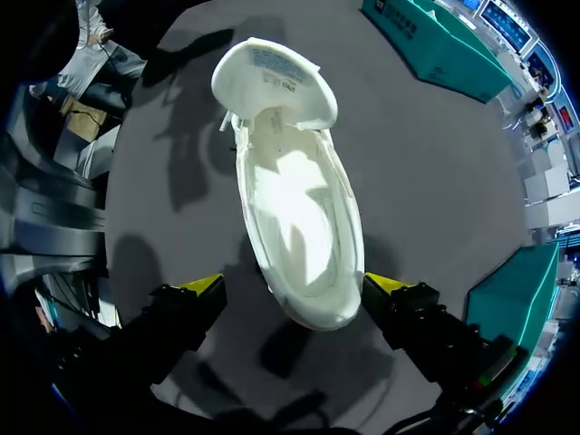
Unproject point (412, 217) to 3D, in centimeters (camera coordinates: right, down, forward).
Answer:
(15.5, 1.1, 21.8)

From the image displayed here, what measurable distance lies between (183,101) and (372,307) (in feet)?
1.194

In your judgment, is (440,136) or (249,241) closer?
(249,241)

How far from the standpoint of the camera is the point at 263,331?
0.647ft

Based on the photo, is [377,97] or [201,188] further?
[377,97]

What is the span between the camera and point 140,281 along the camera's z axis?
0.202 m

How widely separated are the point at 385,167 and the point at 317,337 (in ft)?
0.766

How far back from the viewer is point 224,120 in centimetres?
22.7

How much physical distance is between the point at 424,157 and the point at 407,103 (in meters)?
0.101

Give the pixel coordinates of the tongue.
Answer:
[276,77]

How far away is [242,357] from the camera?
0.623 feet

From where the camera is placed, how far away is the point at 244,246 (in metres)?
0.213

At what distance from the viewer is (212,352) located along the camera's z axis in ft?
0.622

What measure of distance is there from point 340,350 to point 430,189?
25.1 centimetres

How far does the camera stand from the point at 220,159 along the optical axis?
230 millimetres

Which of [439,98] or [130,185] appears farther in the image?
[439,98]

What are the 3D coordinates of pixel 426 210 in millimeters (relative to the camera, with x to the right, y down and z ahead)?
(181, 3, 219)

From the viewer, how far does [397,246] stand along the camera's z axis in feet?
0.697
